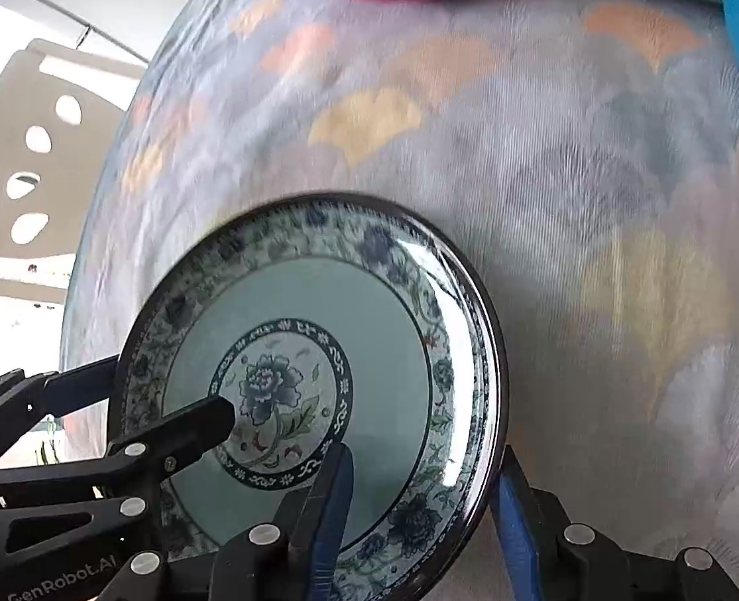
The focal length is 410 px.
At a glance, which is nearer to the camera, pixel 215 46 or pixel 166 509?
pixel 166 509

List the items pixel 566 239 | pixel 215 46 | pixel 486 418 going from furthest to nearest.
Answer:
pixel 215 46
pixel 566 239
pixel 486 418

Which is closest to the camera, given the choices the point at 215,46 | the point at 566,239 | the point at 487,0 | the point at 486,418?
the point at 486,418

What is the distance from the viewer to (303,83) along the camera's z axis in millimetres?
195

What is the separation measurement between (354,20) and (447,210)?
0.137m

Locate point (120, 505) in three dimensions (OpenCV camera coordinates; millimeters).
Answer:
(-64, 48, 79)

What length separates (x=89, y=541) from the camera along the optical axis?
0.064 metres

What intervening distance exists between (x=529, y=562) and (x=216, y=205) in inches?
8.22

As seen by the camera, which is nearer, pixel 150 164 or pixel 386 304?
pixel 386 304

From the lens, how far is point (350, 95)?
0.586 feet

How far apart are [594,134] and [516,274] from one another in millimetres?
63

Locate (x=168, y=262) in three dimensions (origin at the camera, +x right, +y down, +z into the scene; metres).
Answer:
(-0.117, -0.025, 0.217)

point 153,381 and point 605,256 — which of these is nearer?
point 605,256

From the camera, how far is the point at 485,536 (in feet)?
0.393

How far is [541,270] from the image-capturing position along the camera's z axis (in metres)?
0.128

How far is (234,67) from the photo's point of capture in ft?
0.753

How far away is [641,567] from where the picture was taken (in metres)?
0.055

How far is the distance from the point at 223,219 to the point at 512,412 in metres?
0.164

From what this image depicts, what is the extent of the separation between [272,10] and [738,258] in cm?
30.0

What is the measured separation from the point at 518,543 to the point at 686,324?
0.294 ft

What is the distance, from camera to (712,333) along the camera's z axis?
98 millimetres

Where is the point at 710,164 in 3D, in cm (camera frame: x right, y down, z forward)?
(12.1, -5.5, 10.5)

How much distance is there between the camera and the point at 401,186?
0.157m
